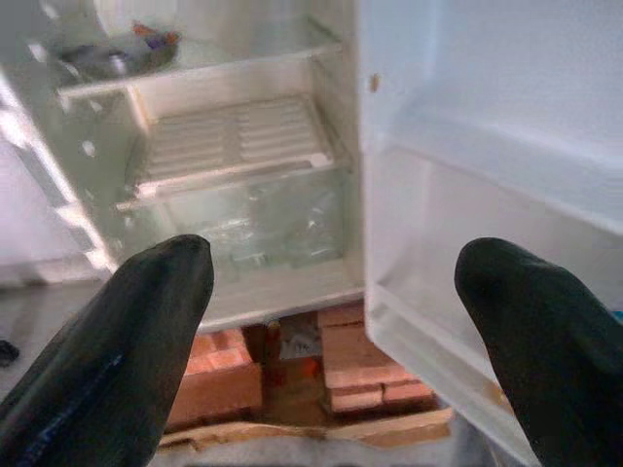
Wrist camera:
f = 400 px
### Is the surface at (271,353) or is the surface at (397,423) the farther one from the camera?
The surface at (271,353)

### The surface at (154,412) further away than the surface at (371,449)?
No

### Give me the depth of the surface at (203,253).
Approx. 9.8 cm

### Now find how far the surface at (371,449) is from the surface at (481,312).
Approx. 76.2 cm

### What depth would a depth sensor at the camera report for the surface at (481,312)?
Approx. 9.2 cm

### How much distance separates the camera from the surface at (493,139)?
Approx. 36.7 cm

